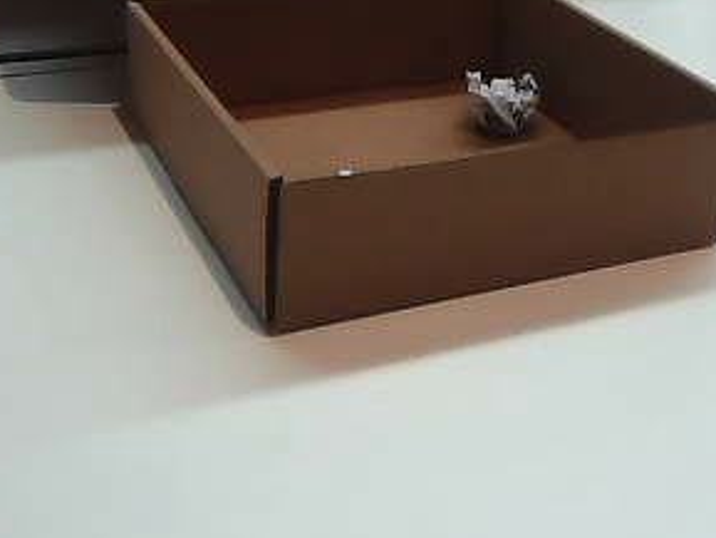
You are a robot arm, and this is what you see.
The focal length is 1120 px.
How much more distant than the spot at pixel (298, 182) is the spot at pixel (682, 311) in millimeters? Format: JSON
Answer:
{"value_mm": 60}
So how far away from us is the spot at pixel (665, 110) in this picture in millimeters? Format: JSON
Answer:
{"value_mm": 487}
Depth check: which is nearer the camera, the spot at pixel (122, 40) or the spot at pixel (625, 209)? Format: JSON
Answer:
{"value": "spot at pixel (625, 209)"}
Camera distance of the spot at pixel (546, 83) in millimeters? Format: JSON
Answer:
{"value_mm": 565}
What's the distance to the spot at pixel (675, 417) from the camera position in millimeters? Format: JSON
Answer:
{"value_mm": 376}
